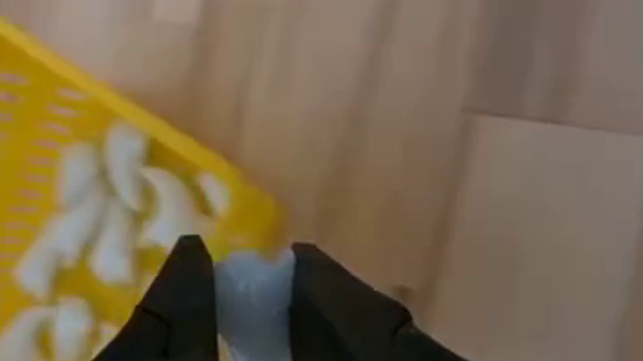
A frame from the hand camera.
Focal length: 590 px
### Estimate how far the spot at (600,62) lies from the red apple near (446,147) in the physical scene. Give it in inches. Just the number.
red apple not found

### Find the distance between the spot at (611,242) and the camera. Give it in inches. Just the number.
6.0

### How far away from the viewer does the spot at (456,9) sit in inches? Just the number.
6.6

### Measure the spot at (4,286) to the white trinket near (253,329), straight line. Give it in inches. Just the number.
6.5

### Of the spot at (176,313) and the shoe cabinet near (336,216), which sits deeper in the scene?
can't see any shoe cabinet

